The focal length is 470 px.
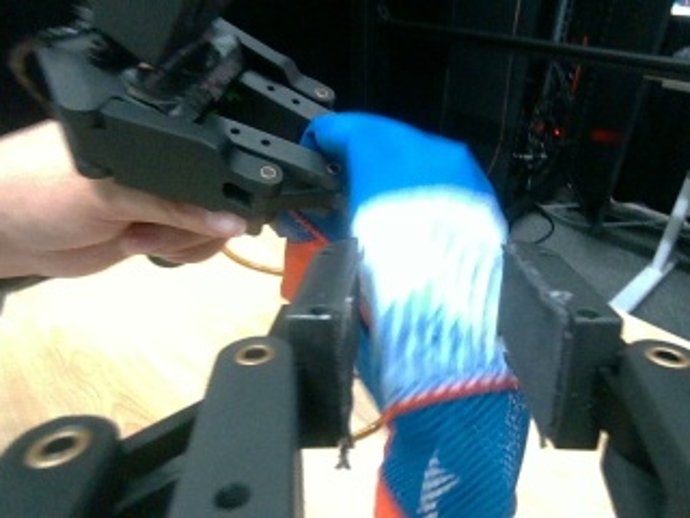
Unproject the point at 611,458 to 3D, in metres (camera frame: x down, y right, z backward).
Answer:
(0.030, 0.040, -0.066)

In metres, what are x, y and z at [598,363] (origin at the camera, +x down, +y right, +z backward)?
(0.016, 0.038, -0.068)

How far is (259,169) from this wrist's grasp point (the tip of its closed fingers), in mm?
66

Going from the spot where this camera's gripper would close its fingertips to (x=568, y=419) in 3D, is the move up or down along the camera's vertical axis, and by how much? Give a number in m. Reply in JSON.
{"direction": "down", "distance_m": 0.019}

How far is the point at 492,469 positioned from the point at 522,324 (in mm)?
43

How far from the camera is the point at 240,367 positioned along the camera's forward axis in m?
0.065

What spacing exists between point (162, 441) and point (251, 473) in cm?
2.3

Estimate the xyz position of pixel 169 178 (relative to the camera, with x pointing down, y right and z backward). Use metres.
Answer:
(-0.025, -0.054, -0.148)

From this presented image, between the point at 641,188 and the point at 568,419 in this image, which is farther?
the point at 641,188

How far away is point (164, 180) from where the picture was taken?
0.149 metres

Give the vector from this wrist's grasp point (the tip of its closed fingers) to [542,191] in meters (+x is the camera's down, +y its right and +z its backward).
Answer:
(-0.312, 0.869, -1.926)

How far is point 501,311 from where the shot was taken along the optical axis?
107 mm

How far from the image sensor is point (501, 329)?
0.350 ft

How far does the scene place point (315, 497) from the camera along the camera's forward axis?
359 mm

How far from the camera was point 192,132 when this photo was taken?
142mm

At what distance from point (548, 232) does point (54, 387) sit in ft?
6.100

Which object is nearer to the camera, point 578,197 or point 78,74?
point 78,74

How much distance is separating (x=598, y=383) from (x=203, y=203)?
0.408 feet

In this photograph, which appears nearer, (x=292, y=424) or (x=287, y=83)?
(x=292, y=424)

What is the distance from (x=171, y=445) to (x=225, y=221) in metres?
0.104

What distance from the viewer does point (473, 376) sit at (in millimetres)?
106

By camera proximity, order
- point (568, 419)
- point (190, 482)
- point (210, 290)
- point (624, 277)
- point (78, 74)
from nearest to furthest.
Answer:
point (190, 482) < point (568, 419) < point (78, 74) < point (210, 290) < point (624, 277)

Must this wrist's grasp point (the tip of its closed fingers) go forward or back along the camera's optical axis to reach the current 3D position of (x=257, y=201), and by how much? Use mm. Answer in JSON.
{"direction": "forward", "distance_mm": 38}

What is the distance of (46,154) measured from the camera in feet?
0.539

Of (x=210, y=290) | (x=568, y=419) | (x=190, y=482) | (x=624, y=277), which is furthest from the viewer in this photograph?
(x=624, y=277)

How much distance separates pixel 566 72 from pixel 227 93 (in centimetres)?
210.0

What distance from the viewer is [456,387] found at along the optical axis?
10.5cm
